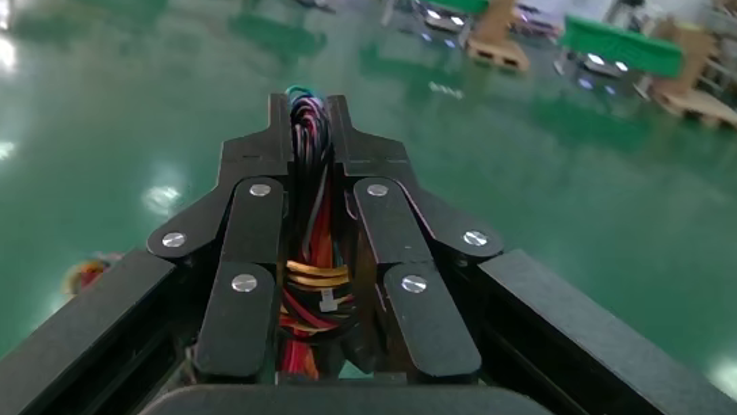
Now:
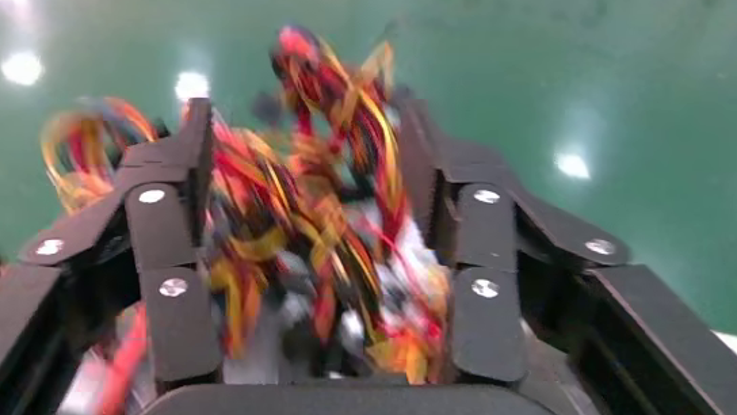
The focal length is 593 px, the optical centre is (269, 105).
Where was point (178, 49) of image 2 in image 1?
[155, 155]
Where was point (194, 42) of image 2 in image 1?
[172, 151]
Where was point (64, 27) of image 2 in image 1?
[53, 124]
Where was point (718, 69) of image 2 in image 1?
[659, 255]
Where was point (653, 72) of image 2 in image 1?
[599, 249]
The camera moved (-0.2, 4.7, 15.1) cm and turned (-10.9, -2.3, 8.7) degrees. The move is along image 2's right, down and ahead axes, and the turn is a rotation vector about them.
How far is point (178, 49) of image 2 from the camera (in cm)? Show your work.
Match in image 1: (155, 155)
Lens distortion: small
With the camera's turn undone = (155, 155) rotated by (10.9, 2.3, -8.7) degrees = (180, 57)
Disparity in y = 57 - 49 = 8 px, too small to triangulate
Depth ≈ 251.1 cm
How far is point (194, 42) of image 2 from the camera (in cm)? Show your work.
Match in image 1: (172, 151)
Lens distortion: small
With the camera's turn undone = (172, 151) rotated by (10.9, 2.3, -8.7) degrees = (196, 51)
Disparity in y = 51 - 42 = 9 px, too small to triangulate
Depth ≈ 258.0 cm
